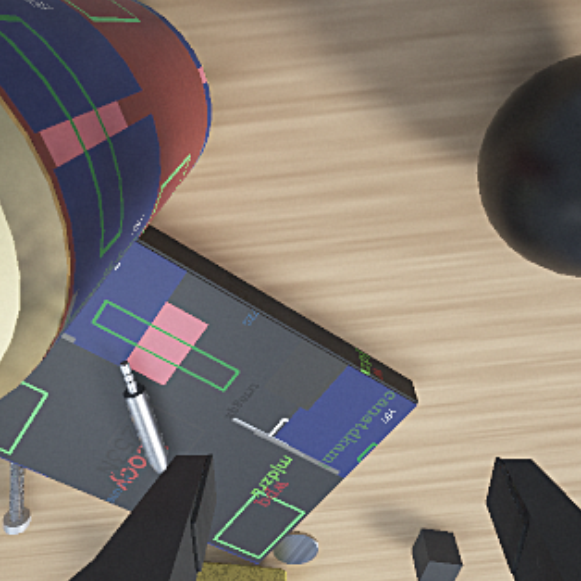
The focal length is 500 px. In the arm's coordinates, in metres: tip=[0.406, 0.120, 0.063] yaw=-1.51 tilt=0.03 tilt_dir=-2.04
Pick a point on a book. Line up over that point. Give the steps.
Book: pixel (202, 395)
Spot straight below the gripper: (330, 275)
Gap right in the picture ≈ -0.051 m
Gap up in the picture ≈ -0.048 m
Picture right, in the arm's axes = (cos(yaw), sin(yaw)) = (cos(-1.51), sin(-1.51)) = (0.061, -0.998)
Picture up, in the arm's axes = (-sin(yaw), cos(yaw)) = (0.998, 0.061)
Move = gap right × picture right + gap up × picture up = -0.051 × (0.061, -0.998) + (-0.048) × (0.998, 0.061) = (-0.051, 0.048) m
New position = tip + move = (0.406, 0.120) + (-0.051, 0.048) = (0.355, 0.168) m
Distance to move = √((-0.051)² + 0.048²) = 0.070 m
Lined up before the move (within 0.02 m)? 0.070 ≥ 0.02, so no
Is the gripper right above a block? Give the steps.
Block: pixel (435, 557)
Spot straight below the gripper: (330, 275)
Gap right in the picture ≈ 0.059 m
Gap up in the picture ≈ -0.152 m
Picture right, in the arm's axes = (cos(yaw), sin(yaw)) = (cos(-1.51), sin(-1.51)) = (0.061, -0.998)
Picture up, in the arm's axes = (-sin(yaw), cos(yaw)) = (0.998, 0.061)
Move = gap right × picture right + gap up × picture up = 0.059 × (0.061, -0.998) + (-0.152) × (0.998, 0.061) = (-0.148, -0.068) m
New position = tip + move = (0.406, 0.120) + (-0.148, -0.068) = (0.258, 0.052) m
Distance to move = √((-0.148)² + (-0.068)²) = 0.163 m
Lined up (within 0.02 m)? 0.163 ≥ 0.02, so no
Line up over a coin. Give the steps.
Coin: pixel (296, 548)
Spot straight below the gripper: (330, 275)
Gap right in the picture ≈ -0.012 m
Gap up in the picture ≈ -0.164 m
Picture right, in the arm's axes = (cos(yaw), sin(yaw)) = (cos(-1.51), sin(-1.51)) = (0.061, -0.998)
Picture up, in the arm's axes = (-sin(yaw), cos(yaw)) = (0.998, 0.061)
Move = gap right × picture right + gap up × picture up = -0.012 × (0.061, -0.998) + (-0.164) × (0.998, 0.061) = (-0.164, 0.002) m
New position = tip + move = (0.406, 0.120) + (-0.164, 0.002) = (0.242, 0.122) m
Distance to move = √((-0.164)² + 0.002²) = 0.164 m
Lined up before the move (within 0.02 m)? 0.164 ≥ 0.02, so no
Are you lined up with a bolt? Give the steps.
Bolt: pixel (17, 502)
Spot straight below the gripper: (330, 275)
Gap right in the picture ≈ -0.144 m
Gap up in the picture ≈ -0.118 m
Picture right, in the arm's axes = (cos(yaw), sin(yaw)) = (cos(-1.51), sin(-1.51)) = (0.061, -0.998)
Picture up, in the arm's axes = (-sin(yaw), cos(yaw)) = (0.998, 0.061)
Move = gap right × picture right + gap up × picture up = -0.144 × (0.061, -0.998) + (-0.118) × (0.998, 0.061) = (-0.127, 0.137) m
New position = tip + move = (0.406, 0.120) + (-0.127, 0.137) = (0.279, 0.257) m
Distance to move = √((-0.127)² + 0.137²) = 0.187 m
Lined up (within 0.02 m)? 0.187 ≥ 0.02, so no
